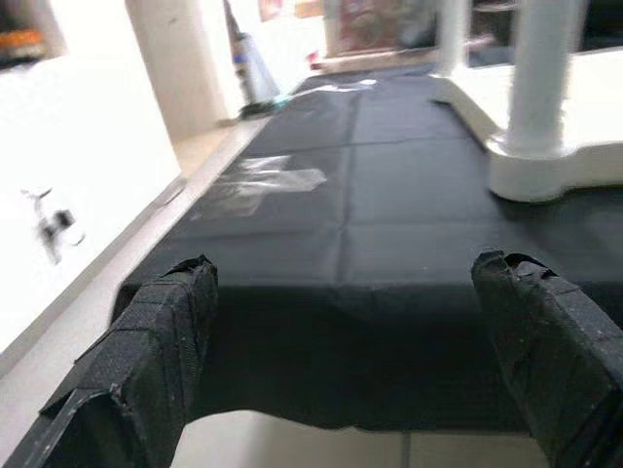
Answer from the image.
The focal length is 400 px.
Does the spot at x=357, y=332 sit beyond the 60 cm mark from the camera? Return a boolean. False
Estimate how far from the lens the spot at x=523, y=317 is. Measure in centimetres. Around 8.0 cm.
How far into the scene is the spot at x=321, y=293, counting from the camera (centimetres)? Around 23.2 cm.
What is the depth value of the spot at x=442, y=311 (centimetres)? Around 22.2 cm.
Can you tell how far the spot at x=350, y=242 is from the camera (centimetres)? Around 27.0 cm.
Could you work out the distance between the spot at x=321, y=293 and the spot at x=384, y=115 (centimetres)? Around 37.9 cm.
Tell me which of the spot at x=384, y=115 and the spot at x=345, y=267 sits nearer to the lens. The spot at x=345, y=267.
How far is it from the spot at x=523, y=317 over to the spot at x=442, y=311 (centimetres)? Around 14.7 cm.
